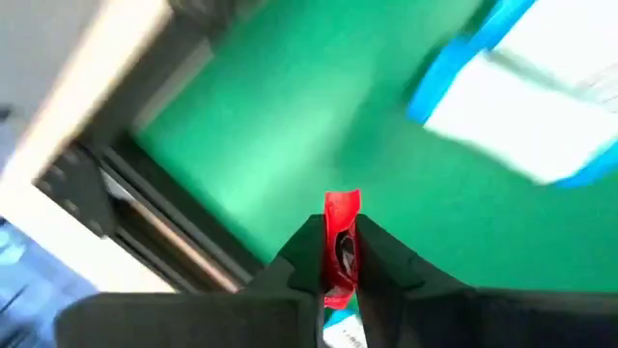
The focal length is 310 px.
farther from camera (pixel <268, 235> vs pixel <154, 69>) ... pixel <268, 235>
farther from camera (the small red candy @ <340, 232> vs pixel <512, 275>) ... pixel <512, 275>
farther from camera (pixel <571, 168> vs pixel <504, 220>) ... pixel <504, 220>
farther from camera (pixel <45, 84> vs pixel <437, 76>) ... pixel <45, 84>
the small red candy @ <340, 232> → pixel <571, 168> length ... 12 cm
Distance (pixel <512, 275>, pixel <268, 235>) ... 16 cm
